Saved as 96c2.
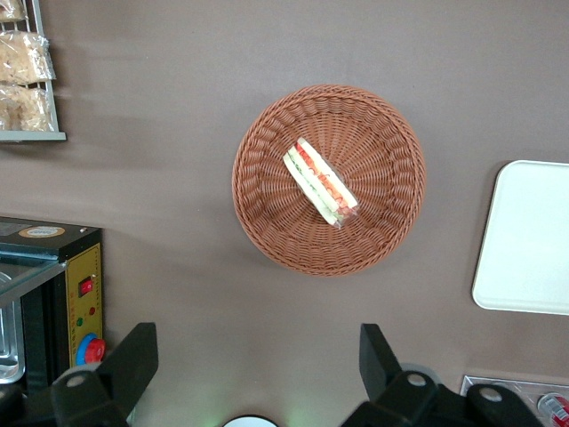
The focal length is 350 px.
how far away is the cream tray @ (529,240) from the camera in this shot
58.9 centimeters
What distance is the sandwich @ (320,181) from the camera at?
48.7 centimeters
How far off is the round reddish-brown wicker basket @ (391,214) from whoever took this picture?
55.8 centimeters
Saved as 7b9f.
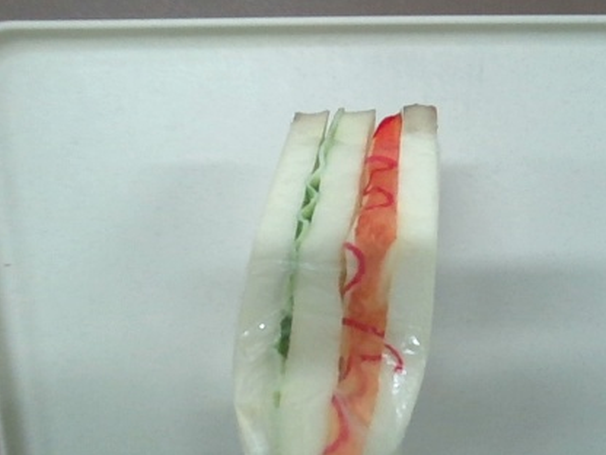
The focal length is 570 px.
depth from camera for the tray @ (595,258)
26.2 centimeters
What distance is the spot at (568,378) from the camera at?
26.9 centimeters
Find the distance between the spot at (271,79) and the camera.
26.4 centimeters
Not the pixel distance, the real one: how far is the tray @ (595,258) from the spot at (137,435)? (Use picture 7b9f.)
24.3 centimeters
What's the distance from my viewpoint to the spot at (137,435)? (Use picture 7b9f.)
28.5 centimeters
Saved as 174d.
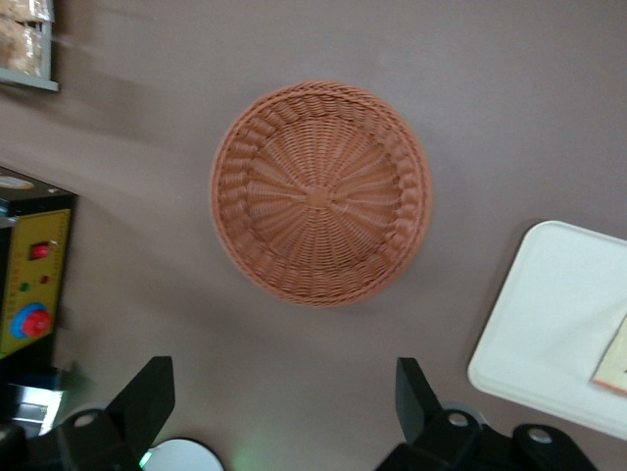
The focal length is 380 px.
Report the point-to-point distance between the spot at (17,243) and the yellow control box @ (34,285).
8.7 centimeters
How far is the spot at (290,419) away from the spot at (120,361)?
31.7 centimeters
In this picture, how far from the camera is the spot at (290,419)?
63.4 centimeters
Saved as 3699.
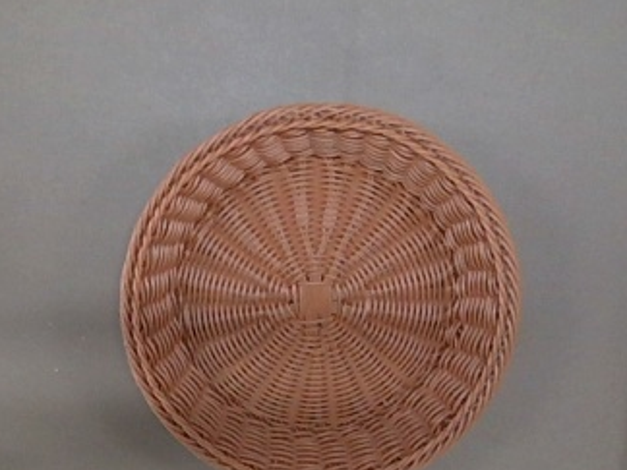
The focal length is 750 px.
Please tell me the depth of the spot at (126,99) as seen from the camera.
58.5 centimeters
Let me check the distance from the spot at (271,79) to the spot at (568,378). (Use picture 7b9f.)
20.5 centimeters
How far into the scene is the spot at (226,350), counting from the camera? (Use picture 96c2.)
65.9 centimeters
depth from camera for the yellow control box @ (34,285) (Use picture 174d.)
58.0 centimeters
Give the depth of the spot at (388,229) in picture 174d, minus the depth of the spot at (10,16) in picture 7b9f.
25.4 centimeters
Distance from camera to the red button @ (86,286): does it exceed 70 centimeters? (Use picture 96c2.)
no
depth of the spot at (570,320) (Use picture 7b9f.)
26.5 centimeters
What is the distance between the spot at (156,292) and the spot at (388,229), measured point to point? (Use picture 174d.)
39.0 centimeters
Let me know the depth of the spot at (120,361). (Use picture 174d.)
66.6 centimeters
